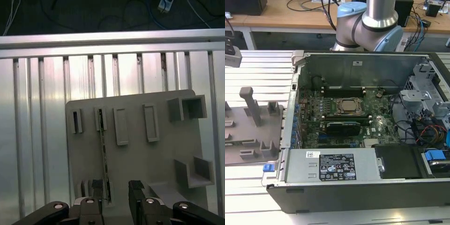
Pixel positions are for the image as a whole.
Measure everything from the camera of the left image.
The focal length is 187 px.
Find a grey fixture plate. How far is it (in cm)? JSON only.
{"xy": [155, 159], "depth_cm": 29.0}
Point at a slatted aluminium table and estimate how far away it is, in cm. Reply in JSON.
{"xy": [10, 121], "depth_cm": 29.2}
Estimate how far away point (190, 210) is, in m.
0.105
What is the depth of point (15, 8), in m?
1.129
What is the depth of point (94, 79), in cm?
30.0
